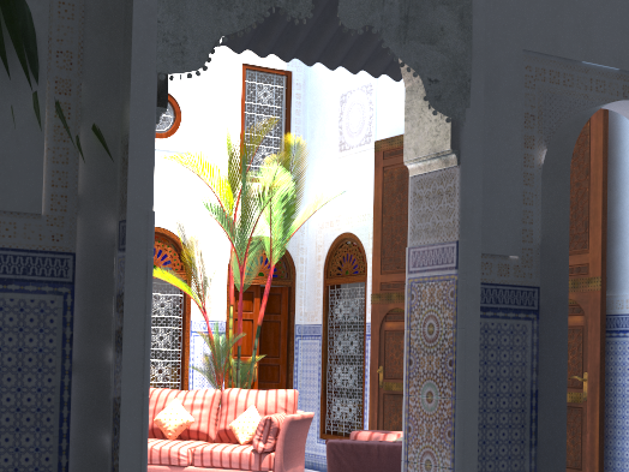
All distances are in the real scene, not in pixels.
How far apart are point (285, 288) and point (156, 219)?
1.29m

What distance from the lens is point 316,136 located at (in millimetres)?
8900

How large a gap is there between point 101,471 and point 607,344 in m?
3.65

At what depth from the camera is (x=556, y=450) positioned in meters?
3.88

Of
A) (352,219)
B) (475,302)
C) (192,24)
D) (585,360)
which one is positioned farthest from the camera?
(352,219)

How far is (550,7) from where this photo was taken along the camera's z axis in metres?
4.17

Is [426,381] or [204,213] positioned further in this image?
[204,213]

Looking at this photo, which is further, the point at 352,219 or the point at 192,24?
the point at 352,219

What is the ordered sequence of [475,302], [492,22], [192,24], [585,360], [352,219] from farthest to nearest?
[352,219], [585,360], [492,22], [475,302], [192,24]

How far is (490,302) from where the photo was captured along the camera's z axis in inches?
154

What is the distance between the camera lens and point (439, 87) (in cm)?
350

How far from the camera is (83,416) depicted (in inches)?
121

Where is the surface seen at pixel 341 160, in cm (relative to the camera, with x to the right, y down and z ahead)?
(21, -60, 852)

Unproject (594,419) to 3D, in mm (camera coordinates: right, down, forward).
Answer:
(1530, 1011, 5811)

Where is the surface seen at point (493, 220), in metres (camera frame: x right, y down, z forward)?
(0.66, -0.05, 3.94)

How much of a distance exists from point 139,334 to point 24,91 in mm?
803

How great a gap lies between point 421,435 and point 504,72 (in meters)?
1.40

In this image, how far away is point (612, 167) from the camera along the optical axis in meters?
6.06

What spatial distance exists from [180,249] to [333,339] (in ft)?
4.72

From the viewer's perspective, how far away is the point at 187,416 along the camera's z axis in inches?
276

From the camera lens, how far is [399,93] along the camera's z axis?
26.0 ft

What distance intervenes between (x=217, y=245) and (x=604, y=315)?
11.6ft

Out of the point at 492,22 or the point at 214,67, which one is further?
the point at 214,67
